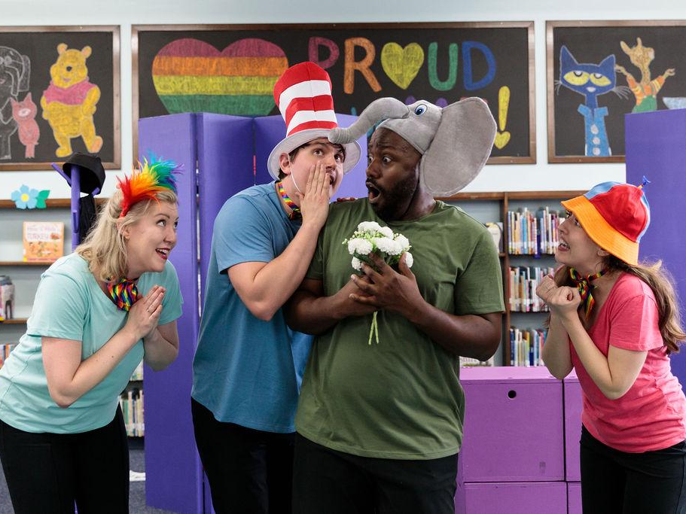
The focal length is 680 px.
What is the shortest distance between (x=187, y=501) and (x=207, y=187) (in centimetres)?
167

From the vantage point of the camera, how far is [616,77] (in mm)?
5473

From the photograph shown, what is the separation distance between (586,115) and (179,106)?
3293 mm

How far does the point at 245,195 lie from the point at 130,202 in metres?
0.35

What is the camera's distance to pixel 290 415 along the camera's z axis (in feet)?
6.02

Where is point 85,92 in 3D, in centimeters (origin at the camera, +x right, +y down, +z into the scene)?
(-207, -132, 548)

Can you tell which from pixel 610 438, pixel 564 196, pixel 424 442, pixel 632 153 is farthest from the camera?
pixel 564 196

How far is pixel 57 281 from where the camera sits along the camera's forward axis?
6.00 feet

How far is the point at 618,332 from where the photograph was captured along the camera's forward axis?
177 cm

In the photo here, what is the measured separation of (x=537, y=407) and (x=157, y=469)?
81.6 inches

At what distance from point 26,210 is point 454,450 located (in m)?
4.86

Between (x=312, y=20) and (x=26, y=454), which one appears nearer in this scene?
(x=26, y=454)

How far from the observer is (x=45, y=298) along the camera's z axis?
1810 mm

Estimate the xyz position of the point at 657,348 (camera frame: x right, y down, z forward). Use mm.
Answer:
(862, 250, 1843)

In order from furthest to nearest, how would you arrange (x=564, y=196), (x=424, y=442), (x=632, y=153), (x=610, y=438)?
(x=564, y=196), (x=632, y=153), (x=610, y=438), (x=424, y=442)

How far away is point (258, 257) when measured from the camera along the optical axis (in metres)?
1.71

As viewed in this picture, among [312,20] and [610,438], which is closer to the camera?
[610,438]

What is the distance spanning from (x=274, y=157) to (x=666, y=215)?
8.58ft

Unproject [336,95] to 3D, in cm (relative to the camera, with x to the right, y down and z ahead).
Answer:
(-5, -130, 549)

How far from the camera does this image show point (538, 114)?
5.52 meters

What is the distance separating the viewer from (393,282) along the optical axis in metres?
1.46

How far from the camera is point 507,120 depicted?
5510 millimetres

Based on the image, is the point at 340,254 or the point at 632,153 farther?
the point at 632,153
